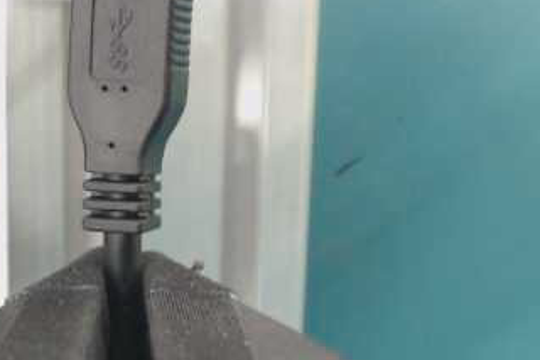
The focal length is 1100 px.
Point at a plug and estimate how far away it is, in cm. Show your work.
Position in the image: (130, 17)
Opposite edges: (69, 98), (184, 104)
Size in pixels = sqrt((184 - 69)**2 + (104 - 98)**2) = 115 px
Physical size ~ 1.4 cm
Distance = focal length * physical size / size in pixels = 1100 * 1.4 / 115 = 13.4 cm
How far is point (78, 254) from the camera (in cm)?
18.0
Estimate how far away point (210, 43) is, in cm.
18.4
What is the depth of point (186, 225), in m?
0.189
